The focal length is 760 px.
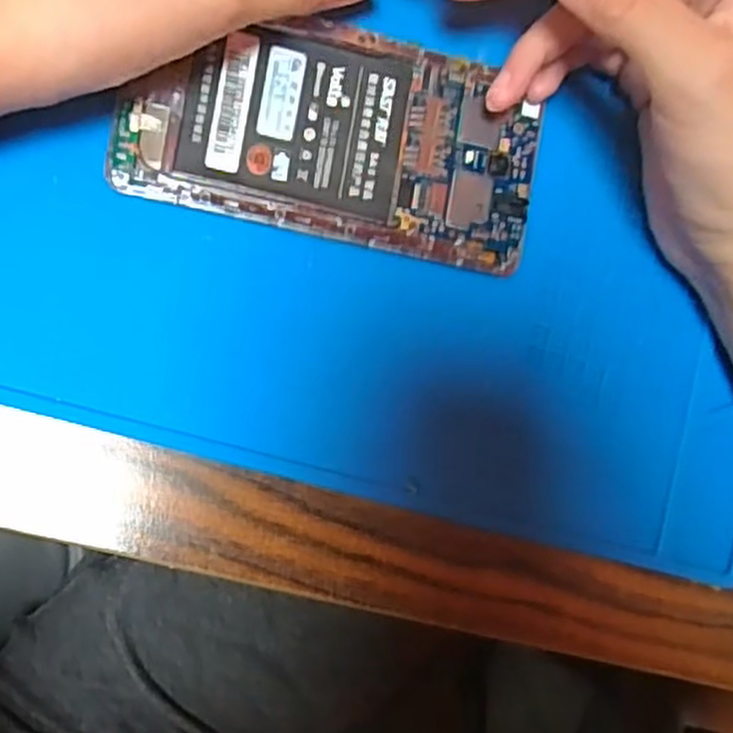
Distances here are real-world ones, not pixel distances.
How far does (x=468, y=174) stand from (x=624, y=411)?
0.333 ft

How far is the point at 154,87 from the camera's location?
0.249 m

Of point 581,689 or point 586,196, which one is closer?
point 586,196

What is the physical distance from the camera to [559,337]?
28.4 centimetres

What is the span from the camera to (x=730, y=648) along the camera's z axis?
0.963 ft

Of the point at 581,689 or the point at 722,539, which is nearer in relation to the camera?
the point at 722,539

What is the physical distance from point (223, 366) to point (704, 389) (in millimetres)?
176

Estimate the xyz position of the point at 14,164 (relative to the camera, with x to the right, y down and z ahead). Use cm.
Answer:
(-11.2, -6.3, 23.7)

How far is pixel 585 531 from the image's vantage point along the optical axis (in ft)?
0.918

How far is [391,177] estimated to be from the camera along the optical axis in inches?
10.57

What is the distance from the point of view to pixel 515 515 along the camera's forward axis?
272 mm

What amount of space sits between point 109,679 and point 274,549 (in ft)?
0.721

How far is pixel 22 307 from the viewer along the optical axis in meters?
0.235

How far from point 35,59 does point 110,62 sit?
20mm

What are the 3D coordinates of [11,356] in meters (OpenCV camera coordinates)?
(-0.114, -0.002, 0.233)

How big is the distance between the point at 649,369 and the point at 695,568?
0.075 m

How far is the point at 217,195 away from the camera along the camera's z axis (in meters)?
0.249

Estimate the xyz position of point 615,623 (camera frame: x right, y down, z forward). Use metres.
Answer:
(0.088, 0.095, 0.281)

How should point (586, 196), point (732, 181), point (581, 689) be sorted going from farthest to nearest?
point (581, 689) > point (586, 196) > point (732, 181)

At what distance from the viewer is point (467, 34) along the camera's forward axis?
0.289 meters

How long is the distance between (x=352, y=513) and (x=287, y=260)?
87 mm

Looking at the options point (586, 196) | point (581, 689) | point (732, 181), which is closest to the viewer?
point (732, 181)
